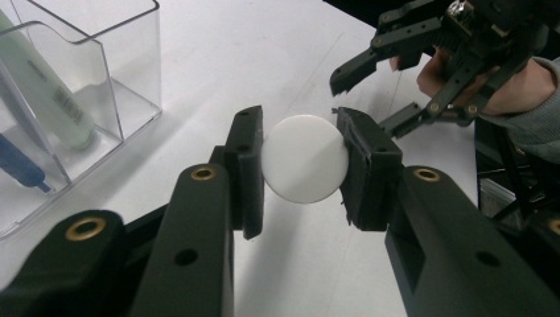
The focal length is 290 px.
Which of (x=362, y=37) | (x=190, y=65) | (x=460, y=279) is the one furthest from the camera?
(x=362, y=37)

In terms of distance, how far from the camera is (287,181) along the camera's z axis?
0.333ft

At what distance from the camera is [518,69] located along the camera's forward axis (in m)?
0.189

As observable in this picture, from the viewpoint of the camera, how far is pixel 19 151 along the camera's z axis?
135 mm

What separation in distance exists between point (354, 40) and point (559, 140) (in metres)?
0.245

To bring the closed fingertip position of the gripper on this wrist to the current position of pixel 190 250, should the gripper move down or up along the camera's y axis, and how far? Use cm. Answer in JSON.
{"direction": "down", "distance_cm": 2.2}

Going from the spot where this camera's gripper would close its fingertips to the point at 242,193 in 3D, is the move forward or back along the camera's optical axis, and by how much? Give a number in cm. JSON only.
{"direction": "back", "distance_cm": 2.1}

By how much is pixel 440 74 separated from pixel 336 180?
0.212 m

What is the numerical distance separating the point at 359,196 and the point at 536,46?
0.602ft

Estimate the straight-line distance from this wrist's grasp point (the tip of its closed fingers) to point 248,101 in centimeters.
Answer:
16.1

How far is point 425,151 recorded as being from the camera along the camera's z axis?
0.956 feet

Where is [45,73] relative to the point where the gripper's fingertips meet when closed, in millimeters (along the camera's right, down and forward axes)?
(-102, -31, 10)

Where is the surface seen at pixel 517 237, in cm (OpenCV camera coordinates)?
(5.8, 1.9, 7.0)

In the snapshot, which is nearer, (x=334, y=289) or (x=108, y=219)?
(x=108, y=219)

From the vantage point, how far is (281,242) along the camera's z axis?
0.190m

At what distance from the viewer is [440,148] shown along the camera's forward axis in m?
0.302

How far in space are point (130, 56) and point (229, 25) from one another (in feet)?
0.614

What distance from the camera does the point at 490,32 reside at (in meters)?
0.189

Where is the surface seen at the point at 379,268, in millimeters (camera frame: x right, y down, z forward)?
(70, 77, 200)

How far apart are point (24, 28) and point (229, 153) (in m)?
0.090

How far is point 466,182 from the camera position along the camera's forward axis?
282mm

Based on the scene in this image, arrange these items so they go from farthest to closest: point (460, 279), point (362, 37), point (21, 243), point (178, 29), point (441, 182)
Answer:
point (362, 37)
point (178, 29)
point (21, 243)
point (441, 182)
point (460, 279)

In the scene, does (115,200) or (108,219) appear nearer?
(108,219)

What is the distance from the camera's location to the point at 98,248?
0.055 m

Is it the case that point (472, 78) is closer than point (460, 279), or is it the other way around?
point (460, 279)

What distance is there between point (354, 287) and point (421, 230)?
140mm

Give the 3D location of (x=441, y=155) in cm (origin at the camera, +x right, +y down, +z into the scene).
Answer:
(16.7, -0.4, 29.5)
